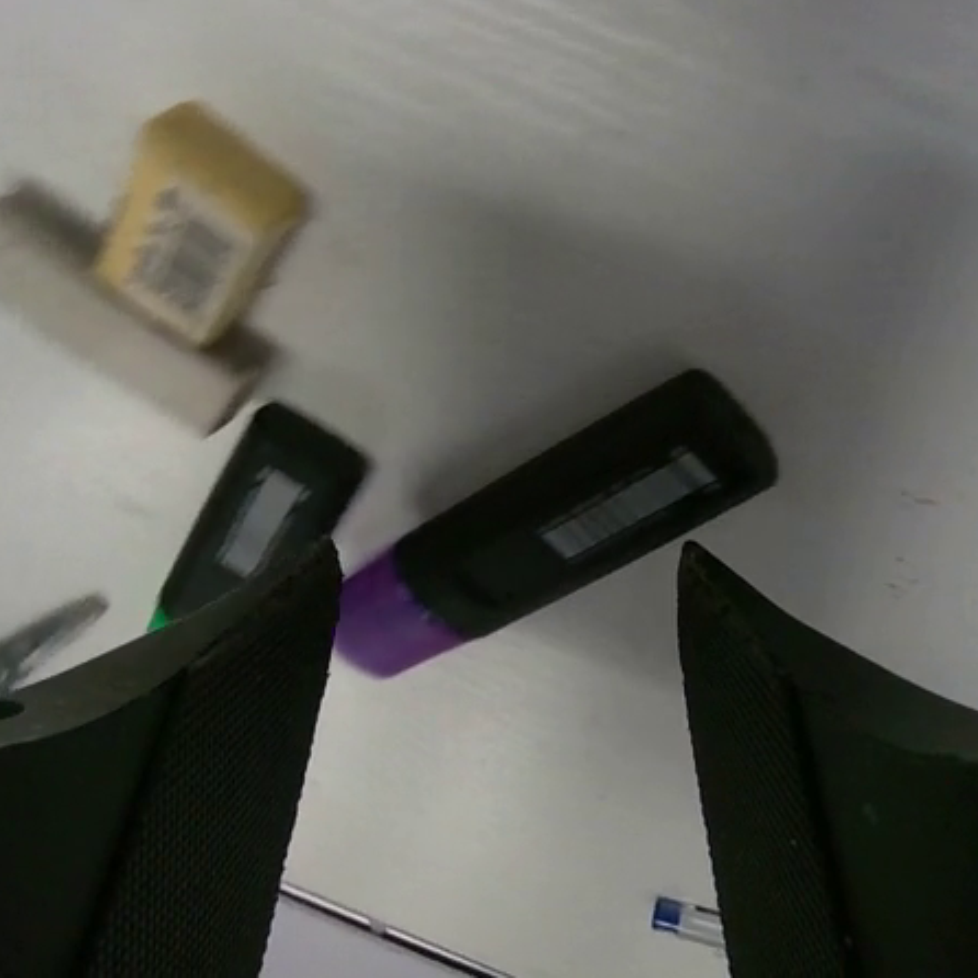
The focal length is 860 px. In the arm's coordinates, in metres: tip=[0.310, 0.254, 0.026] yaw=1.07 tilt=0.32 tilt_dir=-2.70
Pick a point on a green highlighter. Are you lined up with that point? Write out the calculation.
Green highlighter: pixel (290, 479)
Going straight down, the gripper lands at: (515, 538)
Gap right in the image ≈ -0.046 m
Gap up in the image ≈ 0.000 m
Image right, in the arm's axes = (cos(yaw), sin(yaw)) = (cos(1.07), sin(1.07)) = (0.480, 0.877)
Image up, in the arm's axes = (-sin(yaw), cos(yaw)) = (-0.877, 0.480)
Move = gap right * image right + gap up * image up = -0.046 * (0.480, 0.877) + 0.000 * (-0.877, 0.480) = (-0.022, -0.040) m
Goal = tip + move = (0.310, 0.254) + (-0.022, -0.040) = (0.288, 0.214) m
Length of the move = sqrt((-0.022)^2 + (-0.040)^2) = 0.046 m
Lined up (within 0.02 m)? 0.046 >= 0.02, so no
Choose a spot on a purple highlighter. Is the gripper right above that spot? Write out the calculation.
Purple highlighter: pixel (669, 461)
Going straight down, the gripper lands at: (515, 538)
Gap right in the image ≈ 0.026 m
Gap up in the image ≈ 0.022 m
Image right, in the arm's axes = (cos(yaw), sin(yaw)) = (cos(1.07), sin(1.07)) = (0.480, 0.877)
Image up, in the arm's axes = (-sin(yaw), cos(yaw)) = (-0.877, 0.480)
Move = gap right * image right + gap up * image up = 0.026 * (0.480, 0.877) + 0.022 * (-0.877, 0.480) = (-0.007, 0.033) m
Goal = tip + move = (0.310, 0.254) + (-0.007, 0.033) = (0.303, 0.287) m
Length of the move = sqrt((-0.007)^2 + 0.033^2) = 0.034 m
Lined up (within 0.02 m)? 0.034 >= 0.02, so no
